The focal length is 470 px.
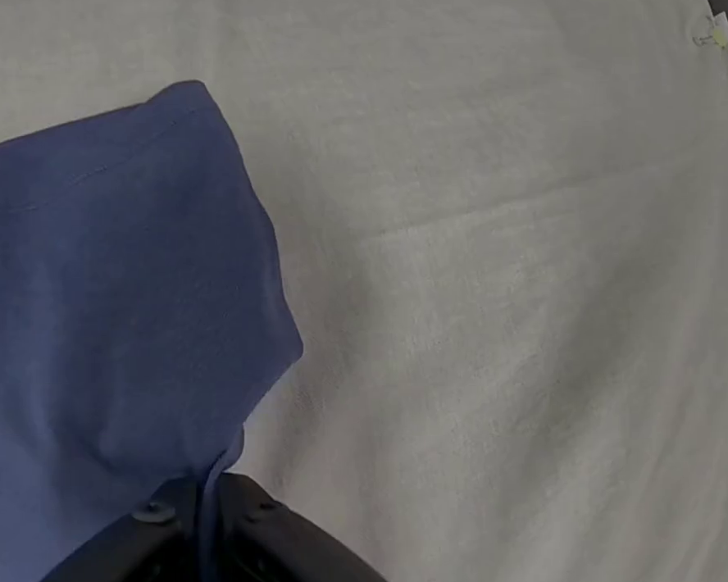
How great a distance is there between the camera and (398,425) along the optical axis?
0.468 feet

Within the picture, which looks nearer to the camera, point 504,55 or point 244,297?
point 244,297

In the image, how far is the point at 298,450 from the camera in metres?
0.13

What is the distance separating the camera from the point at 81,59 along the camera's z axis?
164mm

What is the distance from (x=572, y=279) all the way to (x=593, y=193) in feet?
0.17

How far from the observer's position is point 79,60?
0.537ft

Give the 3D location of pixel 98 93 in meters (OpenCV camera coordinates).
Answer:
(-0.105, -0.084, 0.159)

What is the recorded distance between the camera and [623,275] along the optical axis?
0.628 feet

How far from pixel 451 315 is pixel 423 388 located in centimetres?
2.8

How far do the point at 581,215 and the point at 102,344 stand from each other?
7.68 inches

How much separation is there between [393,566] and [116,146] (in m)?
0.16

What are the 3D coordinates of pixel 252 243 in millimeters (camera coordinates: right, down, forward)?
(-33, -14, 136)

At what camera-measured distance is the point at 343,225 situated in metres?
0.16

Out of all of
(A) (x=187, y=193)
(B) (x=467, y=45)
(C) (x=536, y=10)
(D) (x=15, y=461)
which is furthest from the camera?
(C) (x=536, y=10)

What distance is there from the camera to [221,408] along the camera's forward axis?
121mm

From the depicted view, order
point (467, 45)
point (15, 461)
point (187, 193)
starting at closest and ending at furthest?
point (15, 461), point (187, 193), point (467, 45)

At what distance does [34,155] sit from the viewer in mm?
131

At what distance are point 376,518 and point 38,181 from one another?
0.511 ft

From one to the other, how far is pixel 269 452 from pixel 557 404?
0.10m

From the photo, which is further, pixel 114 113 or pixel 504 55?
pixel 504 55

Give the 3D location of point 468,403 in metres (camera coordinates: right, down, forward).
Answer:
(0.036, 0.036, 0.152)

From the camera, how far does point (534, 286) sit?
175 mm

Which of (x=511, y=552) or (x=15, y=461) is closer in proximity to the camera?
(x=15, y=461)
